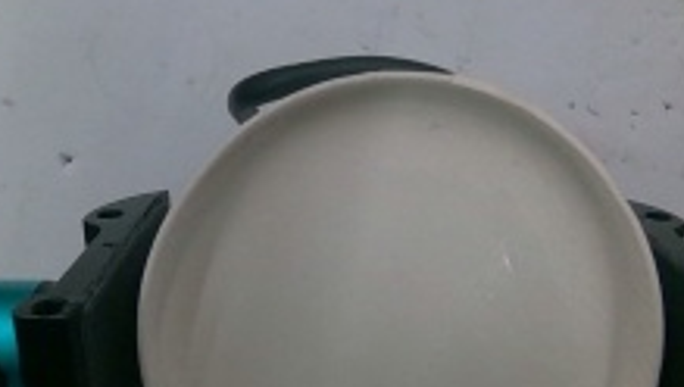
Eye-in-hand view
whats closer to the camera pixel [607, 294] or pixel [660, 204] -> Pixel [607, 294].
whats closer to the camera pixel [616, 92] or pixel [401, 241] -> Pixel [401, 241].
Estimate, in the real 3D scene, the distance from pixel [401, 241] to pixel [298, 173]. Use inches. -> 0.6 in.
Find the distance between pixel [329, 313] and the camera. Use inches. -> 3.4 in.
